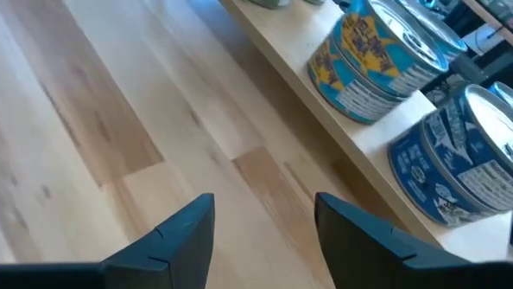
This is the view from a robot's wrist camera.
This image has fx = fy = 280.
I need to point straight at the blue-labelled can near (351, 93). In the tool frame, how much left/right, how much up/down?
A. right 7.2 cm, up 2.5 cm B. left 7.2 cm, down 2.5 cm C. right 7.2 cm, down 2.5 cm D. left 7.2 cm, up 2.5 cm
A

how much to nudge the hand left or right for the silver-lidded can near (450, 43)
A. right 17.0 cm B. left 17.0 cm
A

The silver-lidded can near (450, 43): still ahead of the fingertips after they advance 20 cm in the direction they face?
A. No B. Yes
A

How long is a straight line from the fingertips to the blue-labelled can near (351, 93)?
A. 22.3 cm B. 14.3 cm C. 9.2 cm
B

